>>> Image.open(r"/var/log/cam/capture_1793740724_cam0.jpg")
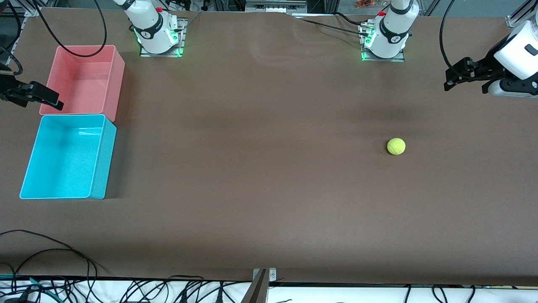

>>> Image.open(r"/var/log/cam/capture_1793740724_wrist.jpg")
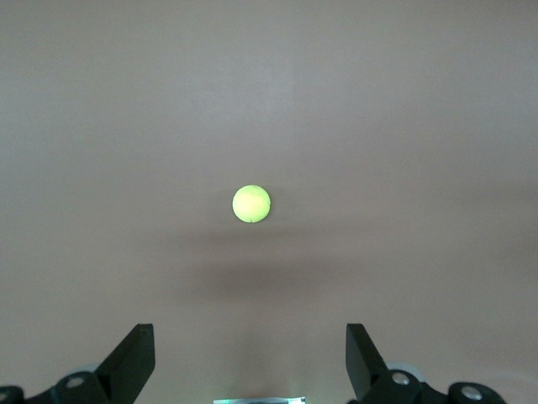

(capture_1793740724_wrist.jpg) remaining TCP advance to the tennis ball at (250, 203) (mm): 401
